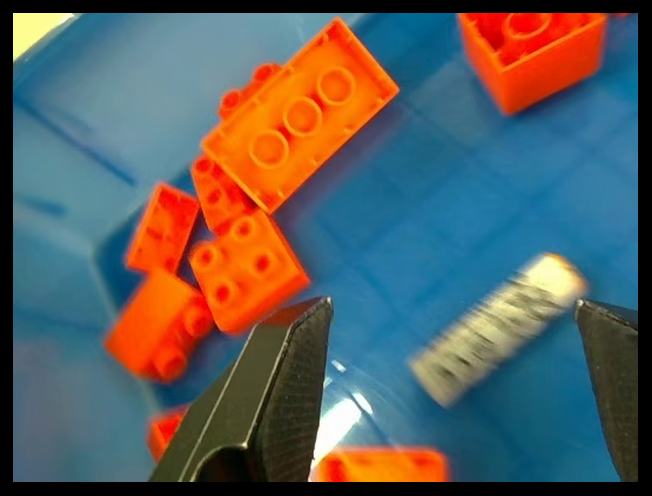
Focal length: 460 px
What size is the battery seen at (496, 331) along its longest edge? around 5.3cm
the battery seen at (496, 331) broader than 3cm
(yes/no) no
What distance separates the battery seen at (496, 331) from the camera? around 12.5cm
